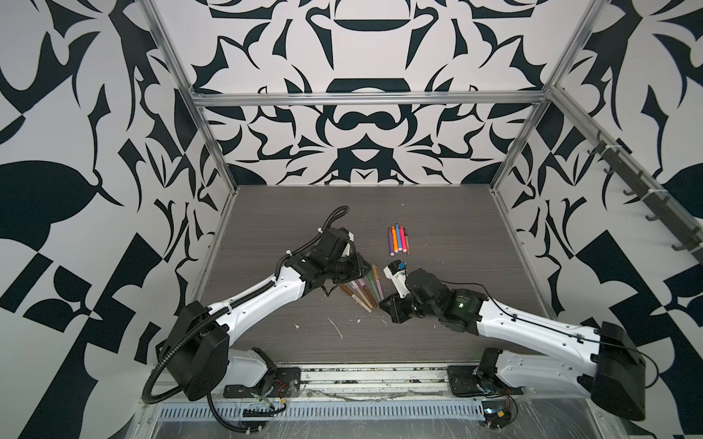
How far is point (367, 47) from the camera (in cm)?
84.2
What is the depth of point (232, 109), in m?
1.015
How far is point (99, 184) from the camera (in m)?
0.615
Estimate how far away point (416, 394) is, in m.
0.737
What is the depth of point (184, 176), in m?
0.940
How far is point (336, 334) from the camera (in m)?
0.840
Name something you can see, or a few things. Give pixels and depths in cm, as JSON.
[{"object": "pink highlighter pen", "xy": [404, 248], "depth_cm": 101.8}, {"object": "orange highlighter pen", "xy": [395, 243], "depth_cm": 102.9}, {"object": "green pen", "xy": [409, 233], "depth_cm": 107.2}, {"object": "blue highlighter pen", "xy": [400, 247], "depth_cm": 101.9}, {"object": "white cable duct", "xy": [428, 410], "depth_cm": 71.3}, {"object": "aluminium front rail", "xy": [316, 382], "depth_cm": 76.4}]
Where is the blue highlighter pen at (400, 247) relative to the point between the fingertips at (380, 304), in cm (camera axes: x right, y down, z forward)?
9.6, -13.2, 24.5
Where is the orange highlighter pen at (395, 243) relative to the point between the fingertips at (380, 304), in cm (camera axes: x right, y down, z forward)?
8.0, -14.4, 25.5
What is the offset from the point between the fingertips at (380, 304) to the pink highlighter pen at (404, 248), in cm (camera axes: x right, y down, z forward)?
11.0, -12.5, 24.4
